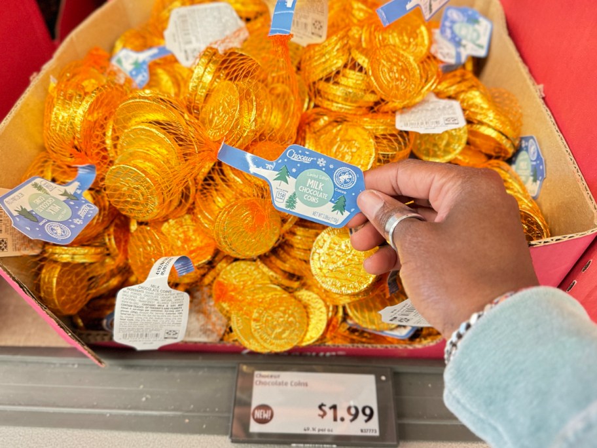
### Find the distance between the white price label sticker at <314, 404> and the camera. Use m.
The range from the camera to the white price label sticker at <314, 404> is 0.409 meters.

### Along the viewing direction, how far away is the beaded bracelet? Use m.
The depth at the beaded bracelet is 0.277 meters.

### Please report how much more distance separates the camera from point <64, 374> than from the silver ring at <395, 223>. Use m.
With the silver ring at <395, 223> set to zero depth, point <64, 374> sits at 0.110 meters.

